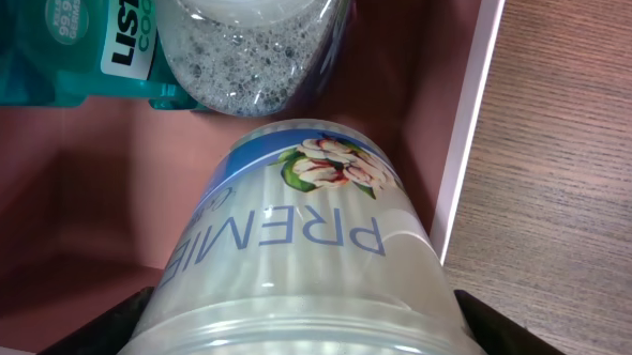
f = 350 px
1. Guess how far the spot at pixel (461, 215) is from the lens. Tell me briefly.
195mm, roughly.
2. Tell which is farther away: the spot at pixel (21, 235) or the spot at pixel (326, 186). Tell me briefly.
The spot at pixel (21, 235) is further.
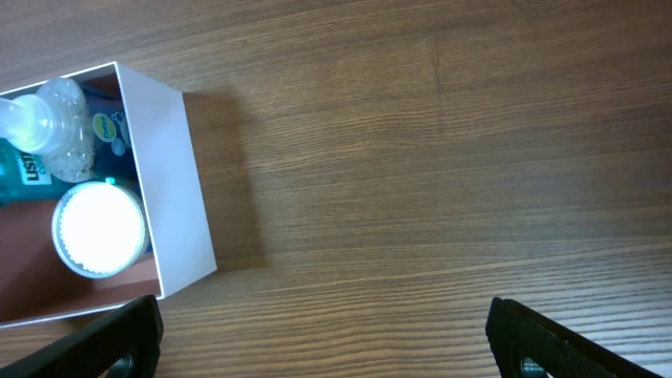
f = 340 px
3. Guess how far the spot at pixel (342, 302) is from the lens. Tell me briefly.
338mm, roughly.
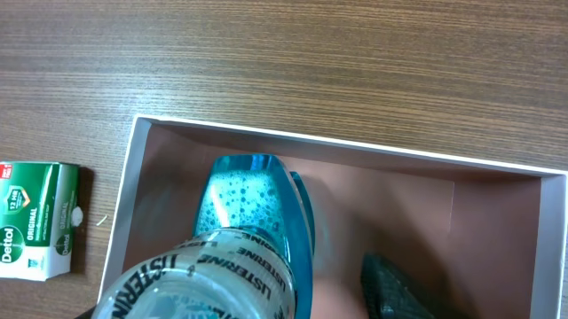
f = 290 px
4. Guess how far the spot at pixel (148, 94) is from the lens. Tell me briefly.
242mm, roughly.
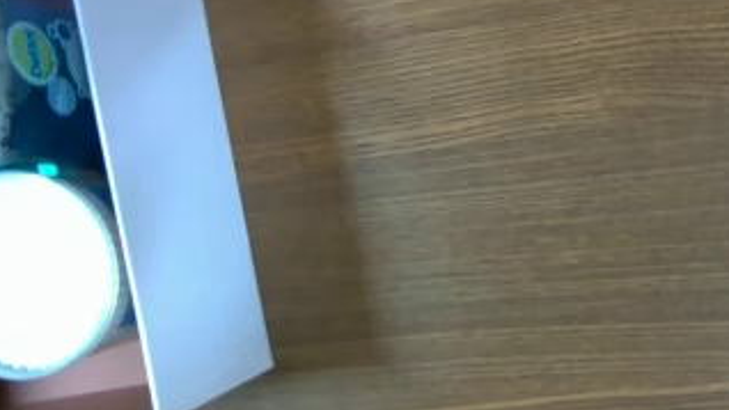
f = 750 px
5. Guess how far the spot at pixel (406, 269) is from the lens. Tell me briefly.
344mm, roughly.
